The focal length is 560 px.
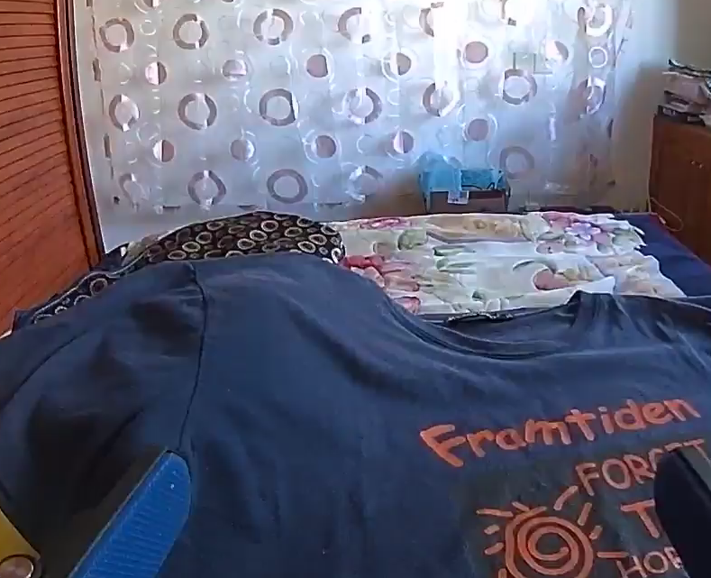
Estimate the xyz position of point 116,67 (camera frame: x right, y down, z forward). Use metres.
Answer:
(-0.966, -0.871, 1.954)

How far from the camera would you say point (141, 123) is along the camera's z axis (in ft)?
6.692

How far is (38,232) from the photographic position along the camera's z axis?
1.011 m

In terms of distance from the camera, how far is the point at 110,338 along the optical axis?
325 mm

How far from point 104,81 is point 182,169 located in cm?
50.3

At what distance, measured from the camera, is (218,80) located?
1991 mm

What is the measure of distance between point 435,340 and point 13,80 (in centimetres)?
98.9

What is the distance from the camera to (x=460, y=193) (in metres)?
2.013

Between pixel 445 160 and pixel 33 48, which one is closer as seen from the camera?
pixel 33 48

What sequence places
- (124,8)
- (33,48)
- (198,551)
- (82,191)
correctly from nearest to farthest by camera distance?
(198,551)
(33,48)
(82,191)
(124,8)

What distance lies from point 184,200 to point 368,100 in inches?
32.36

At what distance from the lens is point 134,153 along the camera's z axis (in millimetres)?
2083

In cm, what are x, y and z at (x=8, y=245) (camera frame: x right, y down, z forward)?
(-65.4, -8.3, 90.0)

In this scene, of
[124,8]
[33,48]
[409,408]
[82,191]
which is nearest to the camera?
[409,408]

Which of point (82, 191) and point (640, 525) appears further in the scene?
point (82, 191)

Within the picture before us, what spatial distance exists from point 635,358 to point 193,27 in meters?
2.032

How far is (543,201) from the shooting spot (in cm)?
221.2

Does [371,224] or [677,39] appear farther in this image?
[677,39]

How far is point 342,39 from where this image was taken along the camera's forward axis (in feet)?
6.403

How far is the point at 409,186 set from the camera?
7.130ft

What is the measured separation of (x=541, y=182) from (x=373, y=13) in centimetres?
96.2

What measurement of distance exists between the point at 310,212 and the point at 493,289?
1.244 meters

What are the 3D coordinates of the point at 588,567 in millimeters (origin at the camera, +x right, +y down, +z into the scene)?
(112, 138, 233)
